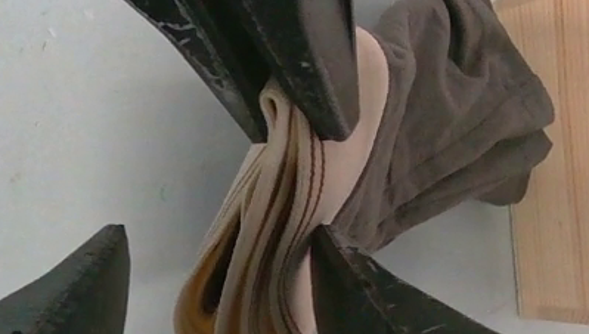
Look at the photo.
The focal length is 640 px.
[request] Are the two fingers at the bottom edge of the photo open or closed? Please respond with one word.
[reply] Open
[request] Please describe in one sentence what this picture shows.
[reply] A pair of dark jaws at the top holds the folded beige band of a crumpled grey fabric item above a pale surface, while two dark fingers extend from the bottom edge and a strip of light wood lies at the right.
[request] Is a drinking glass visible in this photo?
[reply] No, none is visible.
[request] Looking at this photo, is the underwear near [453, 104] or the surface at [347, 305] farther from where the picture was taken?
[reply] underwear near [453, 104]
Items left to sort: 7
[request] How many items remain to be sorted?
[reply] There are 7 items left to sort.
